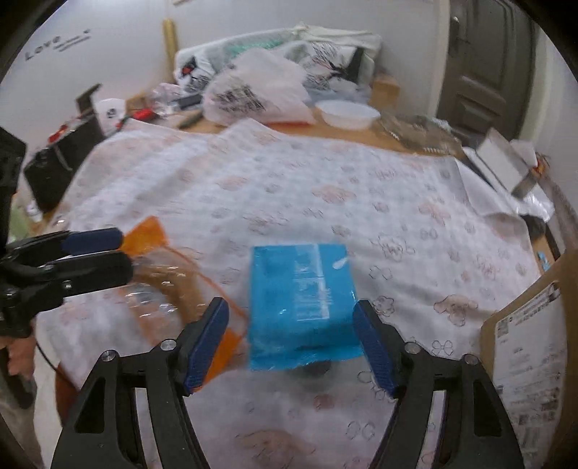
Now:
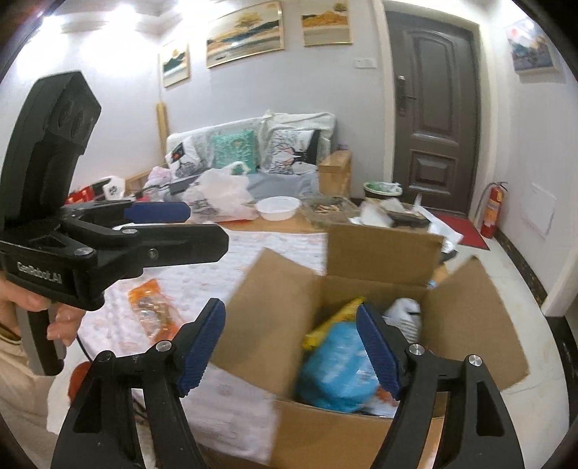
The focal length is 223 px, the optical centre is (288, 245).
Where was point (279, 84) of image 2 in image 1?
out of view
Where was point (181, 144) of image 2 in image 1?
[192, 58]
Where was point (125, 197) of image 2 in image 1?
[124, 117]
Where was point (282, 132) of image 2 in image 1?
[318, 45]
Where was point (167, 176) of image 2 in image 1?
[176, 92]
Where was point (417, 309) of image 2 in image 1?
out of view
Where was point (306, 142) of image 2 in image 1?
[347, 58]
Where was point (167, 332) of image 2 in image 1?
hidden
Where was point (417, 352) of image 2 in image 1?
on the gripper
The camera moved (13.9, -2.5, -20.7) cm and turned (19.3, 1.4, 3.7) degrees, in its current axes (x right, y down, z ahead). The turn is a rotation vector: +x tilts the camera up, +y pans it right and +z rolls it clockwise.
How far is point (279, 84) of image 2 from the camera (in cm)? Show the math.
Match in image 1: out of view, so can't triangulate
Depth ≈ 151.4 cm
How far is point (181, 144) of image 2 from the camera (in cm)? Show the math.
Match in image 1: (192, 58)
Lens distortion: too large to triangulate
Depth ≈ 189.0 cm
